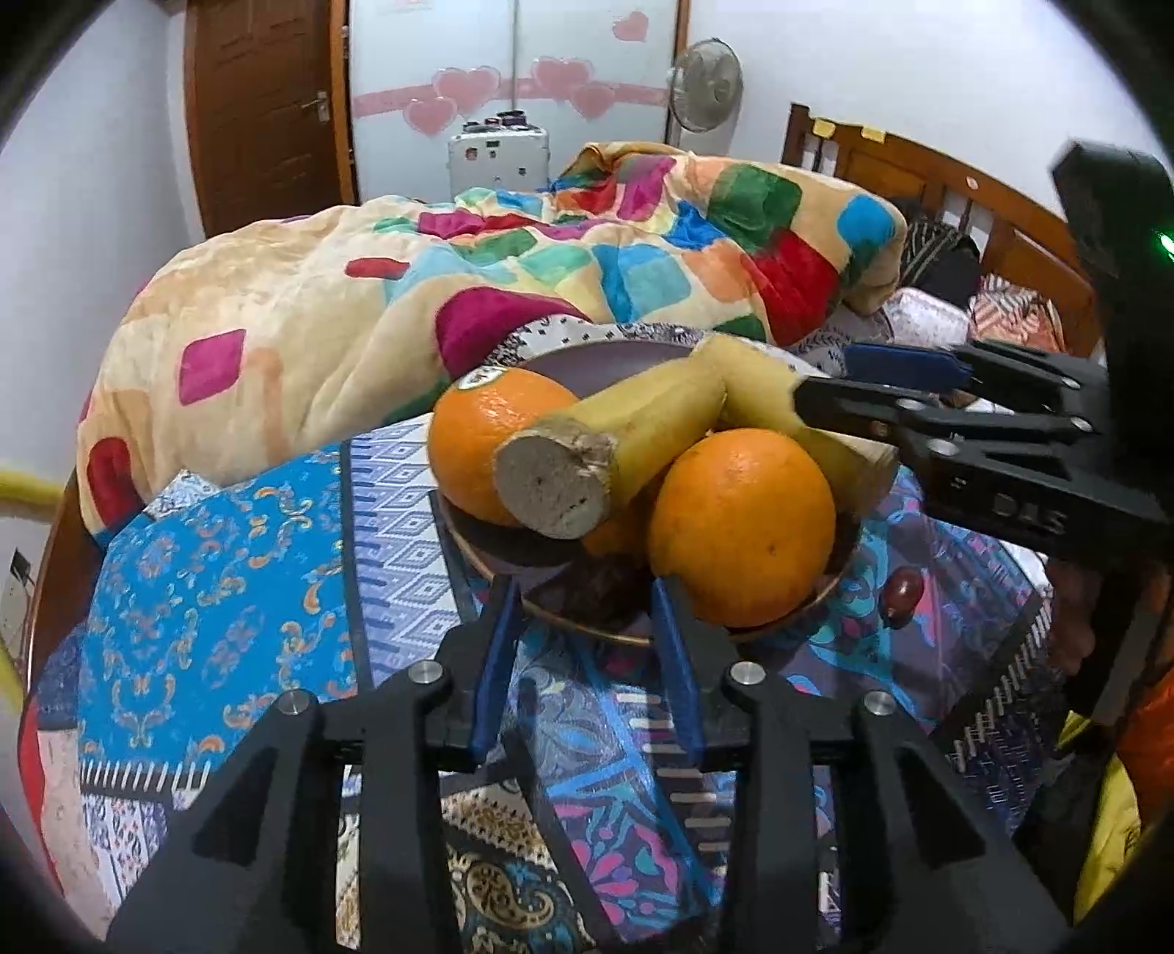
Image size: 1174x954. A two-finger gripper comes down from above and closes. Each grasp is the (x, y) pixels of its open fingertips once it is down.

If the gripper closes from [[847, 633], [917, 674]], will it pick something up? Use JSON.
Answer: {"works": false, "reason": "misses"}

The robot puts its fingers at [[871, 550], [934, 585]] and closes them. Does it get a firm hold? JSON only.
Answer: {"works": false, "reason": "slips"}

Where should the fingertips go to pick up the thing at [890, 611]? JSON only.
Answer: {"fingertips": [[867, 565], [925, 630]]}

